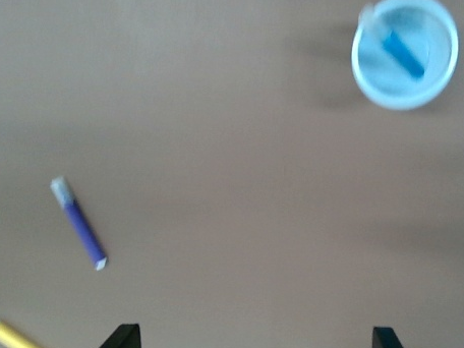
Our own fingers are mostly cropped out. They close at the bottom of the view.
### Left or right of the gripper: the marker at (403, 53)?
Looks like right.

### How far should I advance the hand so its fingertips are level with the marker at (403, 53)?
About 23.0 centimetres, forward only.

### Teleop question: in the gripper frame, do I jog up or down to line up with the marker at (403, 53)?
Move up.

